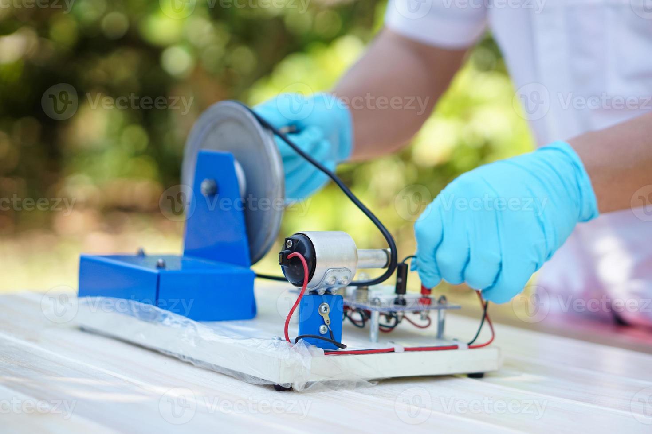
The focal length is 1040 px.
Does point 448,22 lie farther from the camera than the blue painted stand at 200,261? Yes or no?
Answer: Yes
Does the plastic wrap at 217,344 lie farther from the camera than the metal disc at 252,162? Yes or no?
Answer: No
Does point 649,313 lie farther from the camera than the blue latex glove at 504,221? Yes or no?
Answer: Yes
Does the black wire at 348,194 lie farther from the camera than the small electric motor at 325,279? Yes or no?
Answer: Yes
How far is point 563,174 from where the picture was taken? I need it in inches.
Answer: 31.8 in
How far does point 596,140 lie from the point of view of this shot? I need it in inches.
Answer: 32.4 in
